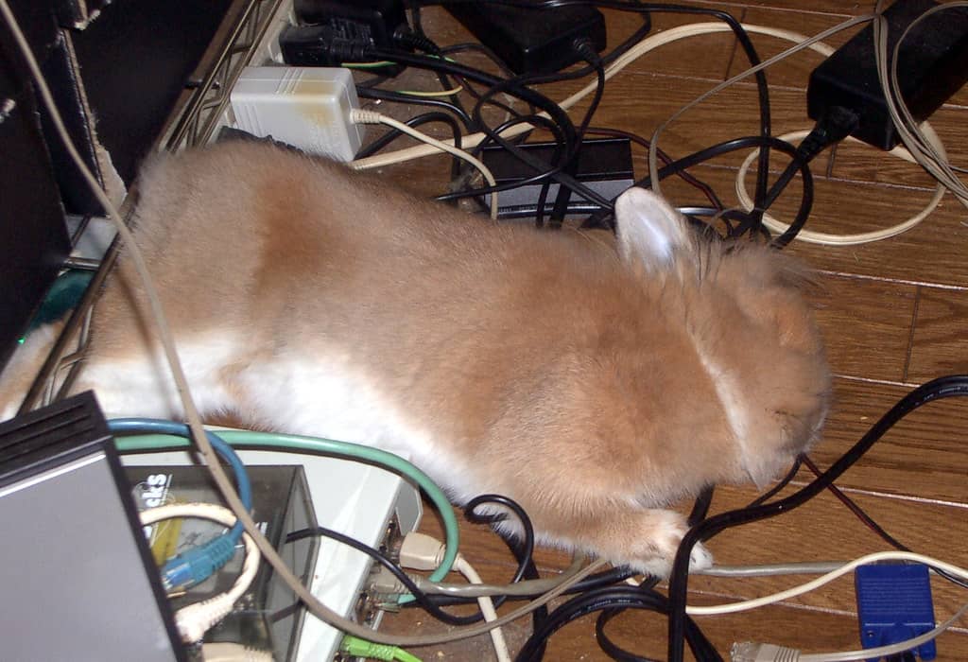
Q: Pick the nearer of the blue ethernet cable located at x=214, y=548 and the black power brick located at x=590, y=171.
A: the blue ethernet cable
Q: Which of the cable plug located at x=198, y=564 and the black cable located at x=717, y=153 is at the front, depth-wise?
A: the cable plug
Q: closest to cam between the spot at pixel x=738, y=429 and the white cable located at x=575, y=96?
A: the spot at pixel x=738, y=429
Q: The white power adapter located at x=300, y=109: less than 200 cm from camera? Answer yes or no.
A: yes
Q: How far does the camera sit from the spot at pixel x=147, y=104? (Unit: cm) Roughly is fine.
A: around 70 cm
